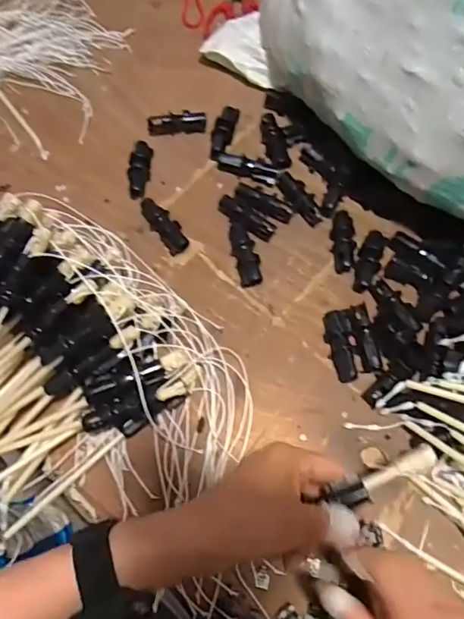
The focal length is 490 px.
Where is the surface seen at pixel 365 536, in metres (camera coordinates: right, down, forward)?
(0.109, 0.185, 0.402)

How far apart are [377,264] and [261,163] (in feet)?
0.55

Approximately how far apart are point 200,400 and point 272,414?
0.07 m

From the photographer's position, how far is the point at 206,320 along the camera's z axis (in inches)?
18.83

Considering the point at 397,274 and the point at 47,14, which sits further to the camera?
the point at 47,14

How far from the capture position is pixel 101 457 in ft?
1.37

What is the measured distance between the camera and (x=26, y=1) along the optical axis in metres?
0.64

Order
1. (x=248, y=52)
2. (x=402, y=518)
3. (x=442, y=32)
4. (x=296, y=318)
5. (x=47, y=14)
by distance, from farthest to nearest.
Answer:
(x=47, y=14) → (x=248, y=52) → (x=296, y=318) → (x=402, y=518) → (x=442, y=32)

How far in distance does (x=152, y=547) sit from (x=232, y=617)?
0.14 m

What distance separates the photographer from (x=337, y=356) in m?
0.45

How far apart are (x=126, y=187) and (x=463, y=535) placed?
0.46 meters

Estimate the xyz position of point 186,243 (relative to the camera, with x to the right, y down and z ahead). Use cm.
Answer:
(-4.6, -6.8, 50.5)

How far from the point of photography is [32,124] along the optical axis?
576 millimetres

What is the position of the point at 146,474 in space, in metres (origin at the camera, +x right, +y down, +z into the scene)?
(-0.072, 0.140, 0.418)

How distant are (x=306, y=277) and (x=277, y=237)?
0.05m

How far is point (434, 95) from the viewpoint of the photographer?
386 millimetres

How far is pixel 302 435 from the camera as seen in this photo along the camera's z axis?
1.424ft

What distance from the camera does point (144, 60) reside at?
61.6cm

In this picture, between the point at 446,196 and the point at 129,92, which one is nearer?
the point at 446,196

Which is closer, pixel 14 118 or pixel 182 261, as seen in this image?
pixel 182 261

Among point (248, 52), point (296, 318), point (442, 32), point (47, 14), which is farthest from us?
point (47, 14)

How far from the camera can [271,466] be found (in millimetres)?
309

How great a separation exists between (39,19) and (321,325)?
54.0cm
